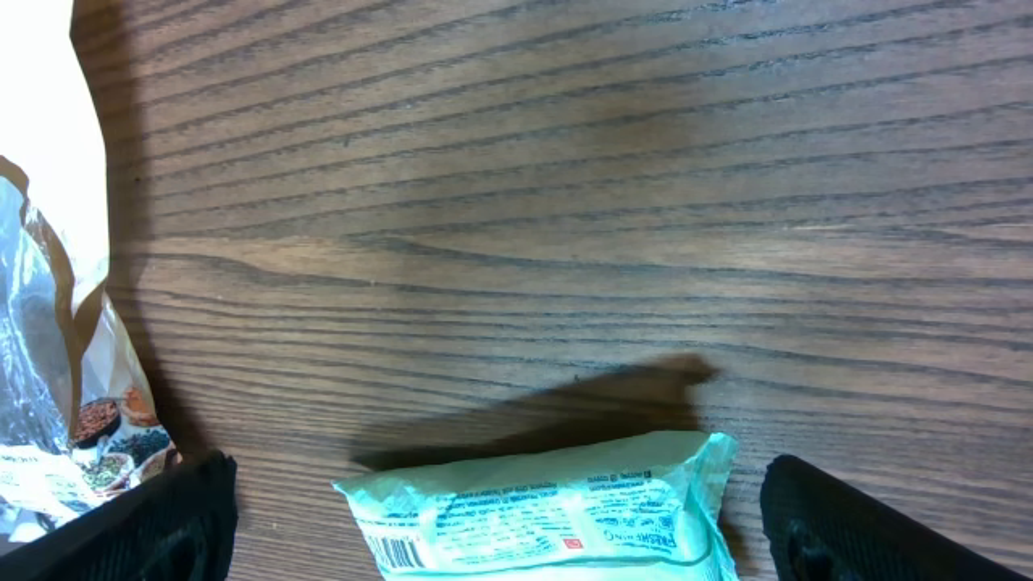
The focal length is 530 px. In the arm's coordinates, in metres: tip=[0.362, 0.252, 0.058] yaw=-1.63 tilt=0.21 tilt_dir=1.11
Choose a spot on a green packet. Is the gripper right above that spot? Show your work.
Green packet: at (598, 510)
Going straight down, the gripper lands at: (555, 335)
Gap right in the picture ~ 0.016 m
Gap up in the picture ~ -0.038 m
Picture right, in the arm's axes = (cos(yaw), sin(yaw)) = (cos(-1.63), sin(-1.63)) = (-0.059, -0.998)
Picture up, in the arm's axes = (-sin(yaw), cos(yaw)) = (0.998, -0.059)
Move = gap right * picture right + gap up * picture up = 0.016 * (-0.059, -0.998) + (-0.038) * (0.998, -0.059) = (-0.039, -0.014) m
New position = tip + move = (0.362, 0.252) + (-0.039, -0.014) = (0.323, 0.238) m
Distance to move = sqrt((-0.039)**2 + (-0.014)**2) = 0.041 m
Lined up (within 0.02 m)? 0.041 >= 0.02, so no
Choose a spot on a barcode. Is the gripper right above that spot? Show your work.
Barcode: at (396, 554)
Going straight down, the gripper lands at: (555, 335)
Gap right in the picture ~ -0.044 m
Gap up in the picture ~ -0.068 m
Picture right, in the arm's axes = (cos(yaw), sin(yaw)) = (cos(-1.63), sin(-1.63)) = (-0.059, -0.998)
Picture up, in the arm's axes = (-sin(yaw), cos(yaw)) = (0.998, -0.059)
Move = gap right * picture right + gap up * picture up = -0.044 * (-0.059, -0.998) + (-0.068) * (0.998, -0.059) = (-0.065, 0.048) m
New position = tip + move = (0.362, 0.252) + (-0.065, 0.048) = (0.297, 0.300) m
Distance to move = sqrt((-0.065)**2 + 0.048**2) = 0.081 m
Lined up (within 0.02 m)? 0.081 >= 0.02, so no
